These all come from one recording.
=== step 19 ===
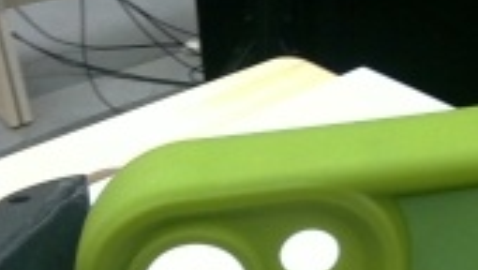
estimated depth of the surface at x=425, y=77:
1.23 metres.
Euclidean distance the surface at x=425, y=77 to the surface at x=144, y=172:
1.23 metres.
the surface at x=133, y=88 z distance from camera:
1.91 metres.
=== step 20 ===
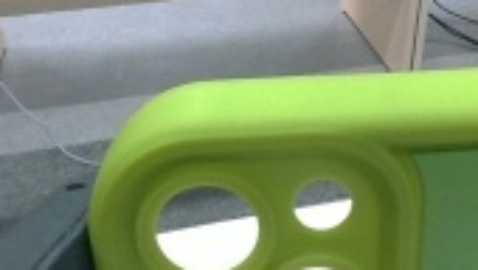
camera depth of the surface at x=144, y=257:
0.08 metres.
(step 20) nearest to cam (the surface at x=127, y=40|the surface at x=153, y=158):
The surface at x=153, y=158.
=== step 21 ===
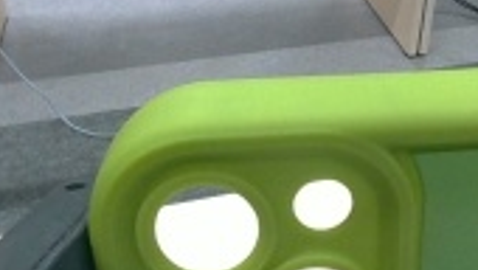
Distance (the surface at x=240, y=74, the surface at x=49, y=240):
1.68 metres.
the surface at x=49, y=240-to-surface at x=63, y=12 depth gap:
2.04 metres.
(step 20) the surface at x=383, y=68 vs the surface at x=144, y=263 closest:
The surface at x=144, y=263.
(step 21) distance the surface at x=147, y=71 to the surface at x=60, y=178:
0.47 metres.
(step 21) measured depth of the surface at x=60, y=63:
1.85 metres.
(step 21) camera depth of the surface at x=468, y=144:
0.07 metres.
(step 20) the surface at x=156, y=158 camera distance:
0.07 metres.
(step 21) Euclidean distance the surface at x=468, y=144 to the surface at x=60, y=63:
1.87 metres.
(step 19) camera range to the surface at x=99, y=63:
2.05 metres.
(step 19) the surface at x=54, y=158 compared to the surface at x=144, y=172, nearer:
The surface at x=144, y=172.
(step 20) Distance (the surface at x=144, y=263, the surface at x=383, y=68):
1.87 metres.
